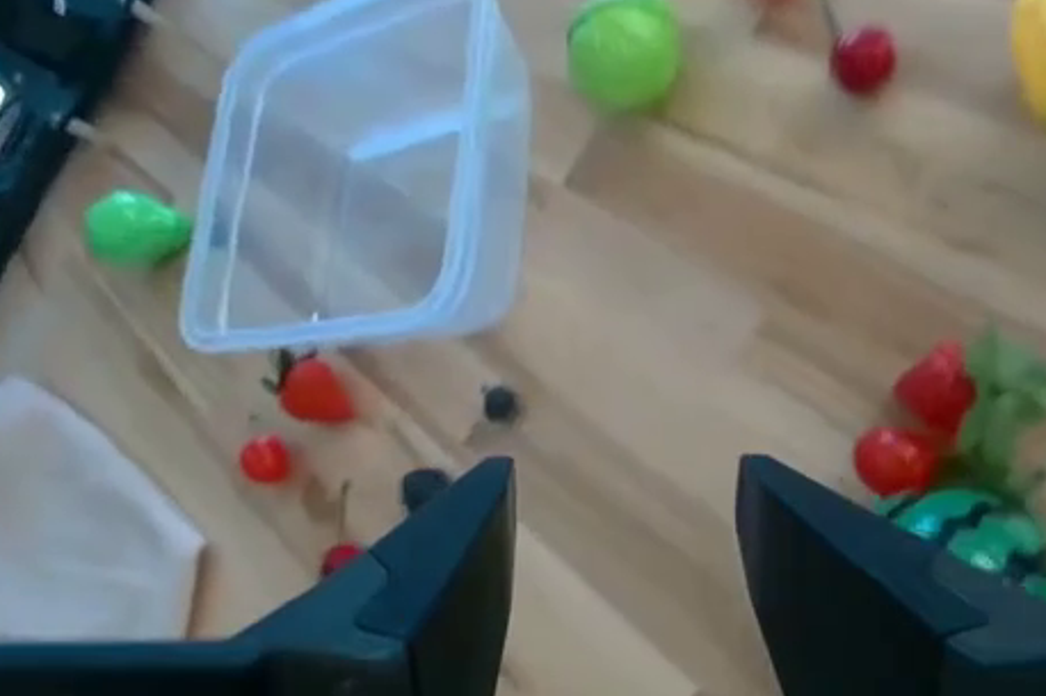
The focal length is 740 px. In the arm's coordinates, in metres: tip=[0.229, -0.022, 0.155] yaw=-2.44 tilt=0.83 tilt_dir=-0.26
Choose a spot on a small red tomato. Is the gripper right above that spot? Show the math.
Small red tomato: pixel (894, 450)
Where the gripper would land: (861, 540)
Gap right in the picture ≈ 0.015 m
Gap up in the picture ≈ 0.027 m
Picture right, in the arm's axes = (cos(yaw), sin(yaw)) = (cos(-2.44), sin(-2.44)) = (-0.764, -0.645)
Picture up, in the arm's axes = (-sin(yaw), cos(yaw)) = (0.645, -0.764)
Move = gap right × picture right + gap up × picture up = 0.015 × (-0.764, -0.645) + 0.027 × (0.645, -0.764) = (0.006, -0.030) m
Goal = tip + move = (0.229, -0.022) + (0.006, -0.030) = (0.235, -0.052) m
Length of the move = √(0.006² + (-0.030)²) = 0.031 m
Lined up (within 0.02 m)? 0.031 ≥ 0.02, so no
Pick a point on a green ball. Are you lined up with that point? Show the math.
Green ball: pixel (624, 37)
Where the gripper would land: (861, 540)
Gap right in the picture ≈ -0.062 m
Gap up in the picture ≈ 0.198 m
Picture right, in the arm's axes = (cos(yaw), sin(yaw)) = (cos(-2.44), sin(-2.44)) = (-0.764, -0.645)
Picture up, in the arm's axes = (-sin(yaw), cos(yaw)) = (0.645, -0.764)
Move = gap right × picture right + gap up × picture up = -0.062 × (-0.764, -0.645) + 0.198 × (0.645, -0.764) = (0.175, -0.111) m
Goal = tip + move = (0.229, -0.022) + (0.175, -0.111) = (0.404, -0.133) m
Length of the move = √(0.175² + (-0.111)²) = 0.207 m
Lined up (within 0.02 m)? 0.207 ≥ 0.02, so no
